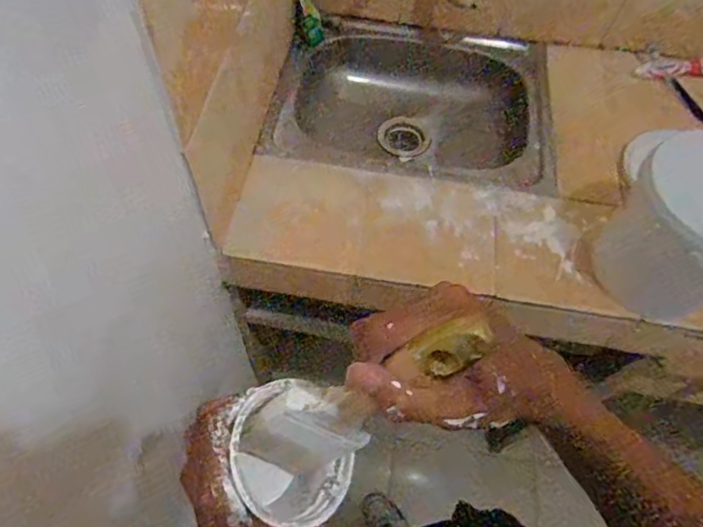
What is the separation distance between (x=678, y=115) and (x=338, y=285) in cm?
72.2

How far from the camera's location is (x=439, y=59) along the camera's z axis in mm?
1013

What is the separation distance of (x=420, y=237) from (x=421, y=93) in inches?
15.99

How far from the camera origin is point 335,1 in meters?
1.04

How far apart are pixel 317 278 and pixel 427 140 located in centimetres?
44.8

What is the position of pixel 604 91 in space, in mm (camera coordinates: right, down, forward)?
(502, -344, 1045)

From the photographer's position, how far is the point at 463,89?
1005mm

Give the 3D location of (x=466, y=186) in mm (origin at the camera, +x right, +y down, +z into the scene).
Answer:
(180, -122, 821)

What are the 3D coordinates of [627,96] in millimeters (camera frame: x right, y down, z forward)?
(535, -325, 1023)

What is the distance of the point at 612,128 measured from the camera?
1056mm

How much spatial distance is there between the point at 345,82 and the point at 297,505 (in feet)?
2.95

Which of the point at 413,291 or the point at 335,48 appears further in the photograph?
the point at 335,48

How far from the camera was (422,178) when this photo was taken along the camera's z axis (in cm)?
83.8

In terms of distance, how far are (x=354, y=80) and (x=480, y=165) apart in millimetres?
320

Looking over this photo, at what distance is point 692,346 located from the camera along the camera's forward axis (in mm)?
748

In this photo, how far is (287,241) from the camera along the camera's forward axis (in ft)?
2.54

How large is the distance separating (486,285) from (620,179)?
0.32 m

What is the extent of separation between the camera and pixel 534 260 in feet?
2.56

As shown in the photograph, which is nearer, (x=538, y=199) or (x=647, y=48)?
(x=538, y=199)

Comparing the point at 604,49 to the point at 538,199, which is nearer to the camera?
the point at 538,199

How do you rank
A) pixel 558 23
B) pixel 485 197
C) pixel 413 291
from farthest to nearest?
pixel 558 23, pixel 485 197, pixel 413 291

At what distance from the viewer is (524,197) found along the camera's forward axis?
826mm

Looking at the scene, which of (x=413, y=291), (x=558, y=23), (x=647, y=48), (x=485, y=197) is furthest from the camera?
(x=558, y=23)
